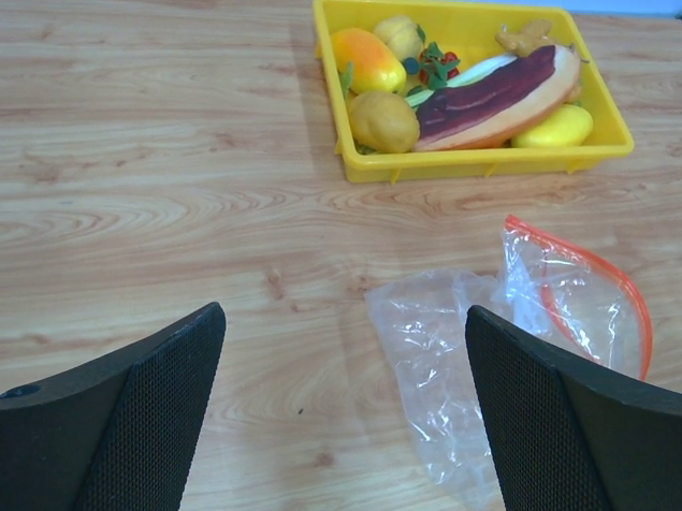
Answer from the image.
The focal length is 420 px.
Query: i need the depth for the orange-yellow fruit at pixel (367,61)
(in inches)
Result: 19.2in
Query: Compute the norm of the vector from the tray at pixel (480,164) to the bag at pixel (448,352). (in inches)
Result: 8.7in
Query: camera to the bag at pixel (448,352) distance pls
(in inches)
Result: 16.8in
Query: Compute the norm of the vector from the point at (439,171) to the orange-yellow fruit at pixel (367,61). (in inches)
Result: 6.0in
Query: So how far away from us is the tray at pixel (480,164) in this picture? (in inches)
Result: 19.2in
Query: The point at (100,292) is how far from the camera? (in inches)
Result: 15.4in
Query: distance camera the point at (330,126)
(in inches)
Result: 20.1in
